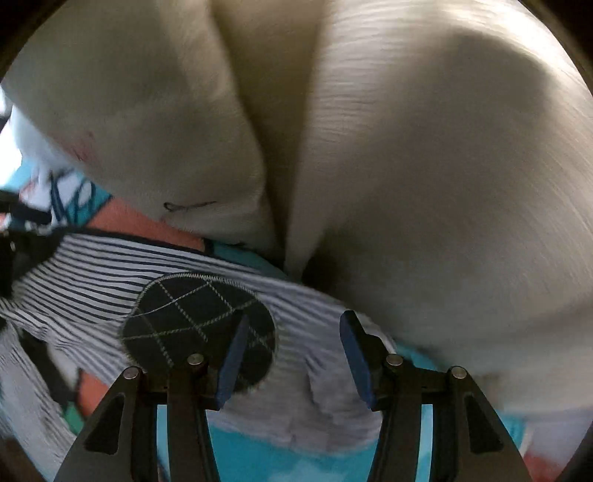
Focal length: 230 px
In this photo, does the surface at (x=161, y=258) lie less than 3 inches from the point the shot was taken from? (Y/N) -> N
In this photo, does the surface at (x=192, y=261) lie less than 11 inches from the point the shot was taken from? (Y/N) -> Y
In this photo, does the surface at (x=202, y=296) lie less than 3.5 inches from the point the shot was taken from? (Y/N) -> N
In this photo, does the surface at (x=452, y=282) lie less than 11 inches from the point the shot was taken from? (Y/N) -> Y
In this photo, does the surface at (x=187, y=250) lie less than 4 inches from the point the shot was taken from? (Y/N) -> N
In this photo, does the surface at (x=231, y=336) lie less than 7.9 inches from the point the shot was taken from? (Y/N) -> Y
